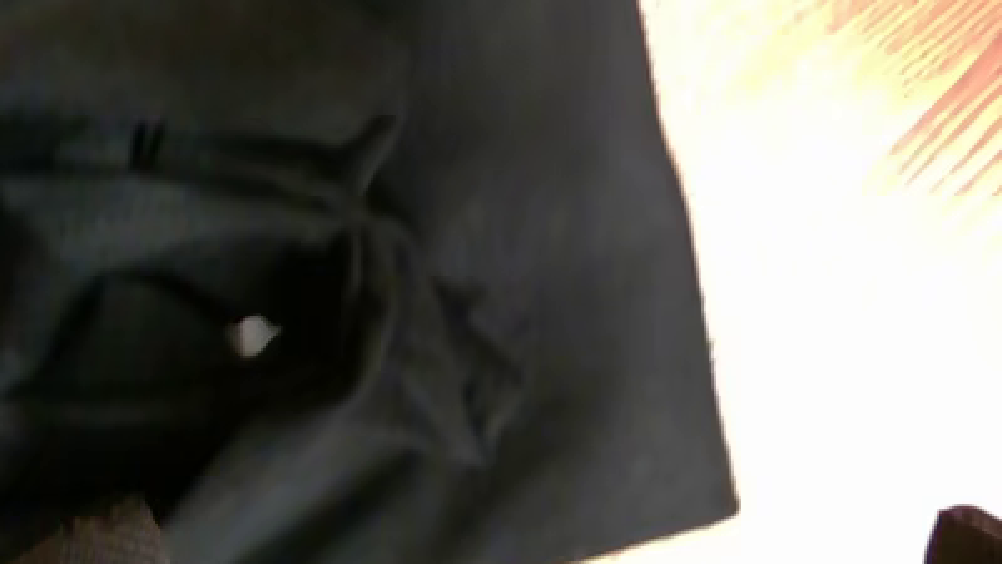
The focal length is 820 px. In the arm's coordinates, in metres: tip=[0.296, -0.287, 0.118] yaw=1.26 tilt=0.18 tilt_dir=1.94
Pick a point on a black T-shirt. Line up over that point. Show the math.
Black T-shirt: pixel (216, 236)
Going straight down, the gripper lands at: (477, 232)
Gap right in the picture ≈ -0.054 m
Gap up in the picture ≈ 0.010 m
Picture right, in the arm's axes = (cos(yaw), sin(yaw)) = (cos(1.26), sin(1.26)) = (0.306, 0.952)
Picture up, in the arm's axes = (-sin(yaw), cos(yaw)) = (-0.952, 0.306)
Move = gap right · picture right + gap up · picture up = -0.054 · (0.306, 0.952) + 0.010 · (-0.952, 0.306) = (-0.026, -0.048) m
New position = tip + move = (0.296, -0.287) + (-0.026, -0.048) = (0.270, -0.335) m
Distance to move = √((-0.026)² + (-0.048)²) = 0.055 m
Lined up before moving (within 0.02 m)? 0.055 ≥ 0.02, so no
